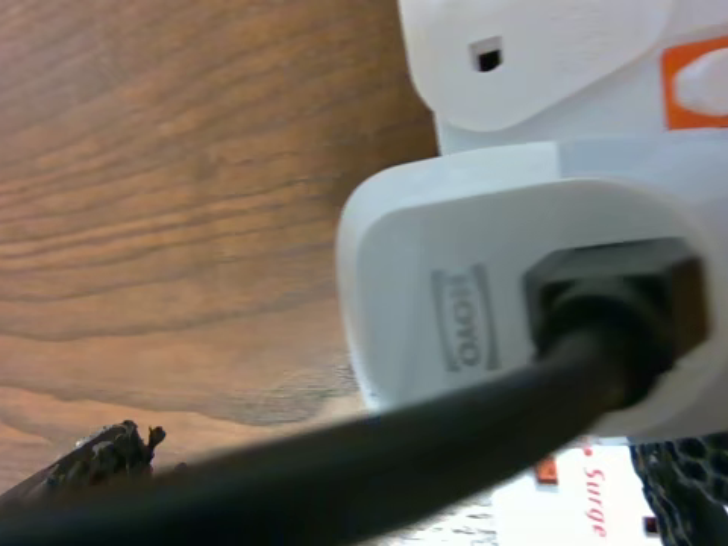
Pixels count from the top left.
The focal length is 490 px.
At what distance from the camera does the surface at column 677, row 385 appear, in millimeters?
64mm.
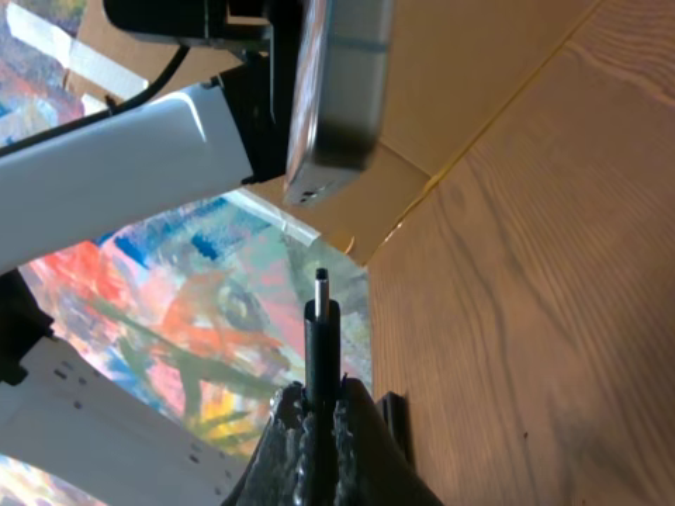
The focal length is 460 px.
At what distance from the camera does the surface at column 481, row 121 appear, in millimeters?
720mm.
